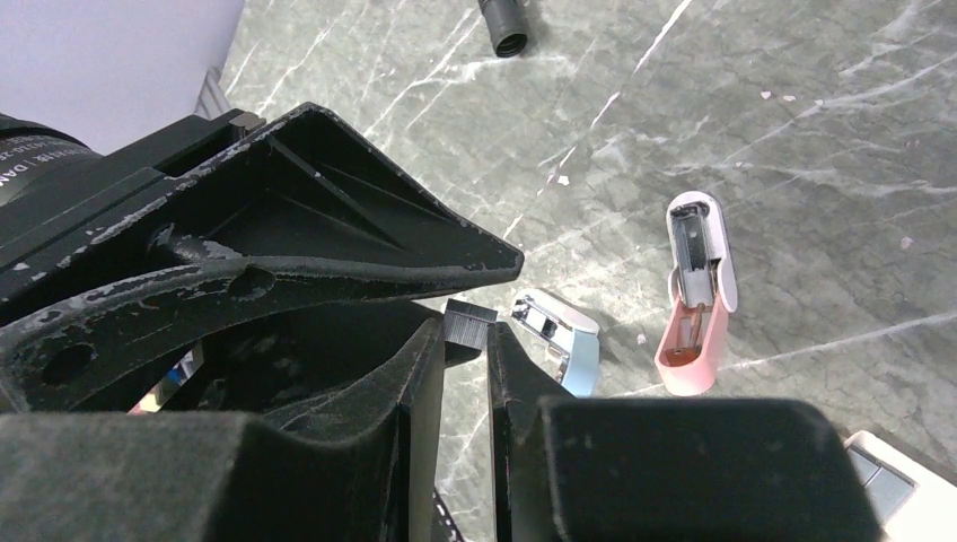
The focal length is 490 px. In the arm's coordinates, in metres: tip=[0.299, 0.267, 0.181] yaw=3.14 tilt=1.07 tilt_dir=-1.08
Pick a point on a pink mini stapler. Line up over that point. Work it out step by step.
Pink mini stapler: pixel (702, 288)
Where the gripper would land: (468, 330)
Offset right in the picture ≈ 0.023 m
Offset up in the picture ≈ 0.011 m
Picture right, in the arm's axes = (cos(yaw), sin(yaw)) = (cos(3.14), sin(3.14)) = (-1.000, 0.002)
Picture up, in the arm's axes = (-sin(yaw), cos(yaw)) = (-0.002, -1.000)
Move = offset right * picture right + offset up * picture up = 0.023 * (-1.000, 0.002) + 0.011 * (-0.002, -1.000) = (-0.023, -0.011) m
Target = tip + move = (0.299, 0.267) + (-0.023, -0.011) = (0.276, 0.256) m
Distance to move = sqrt((-0.023)^2 + (-0.011)^2) = 0.025 m
Already lined up (within 0.02 m)? 0.025 >= 0.02, so no
